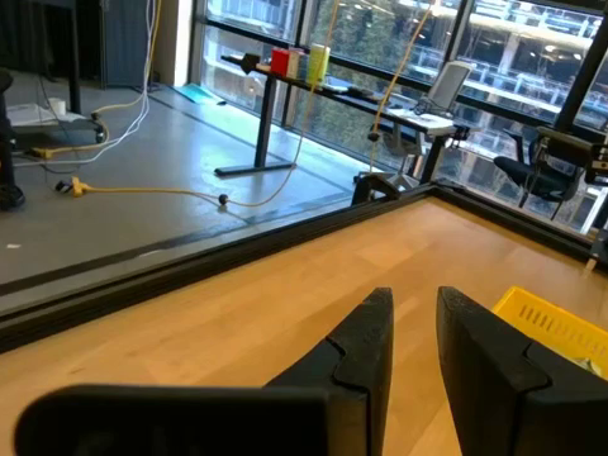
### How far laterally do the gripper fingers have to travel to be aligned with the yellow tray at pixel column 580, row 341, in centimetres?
19.2 centimetres right

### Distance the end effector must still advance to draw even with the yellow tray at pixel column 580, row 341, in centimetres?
23.1 centimetres

